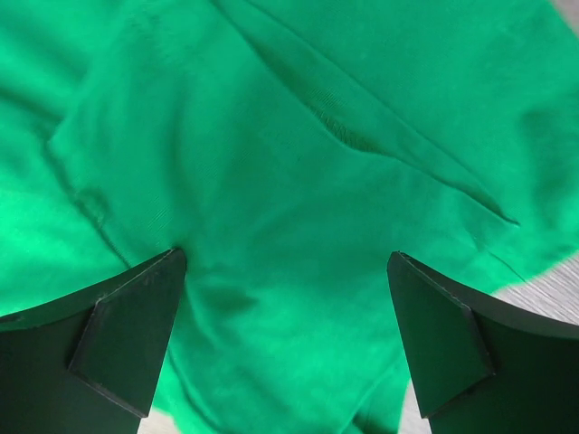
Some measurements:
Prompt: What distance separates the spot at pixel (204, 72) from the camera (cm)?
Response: 12.2 centimetres

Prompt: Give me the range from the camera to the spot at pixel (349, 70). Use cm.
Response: 12.8 centimetres

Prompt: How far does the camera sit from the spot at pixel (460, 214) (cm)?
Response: 15.2 centimetres

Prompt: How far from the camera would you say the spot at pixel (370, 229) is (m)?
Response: 0.151 metres

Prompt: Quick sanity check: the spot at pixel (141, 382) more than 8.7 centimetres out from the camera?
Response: yes

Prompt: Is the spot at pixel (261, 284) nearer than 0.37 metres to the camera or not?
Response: yes

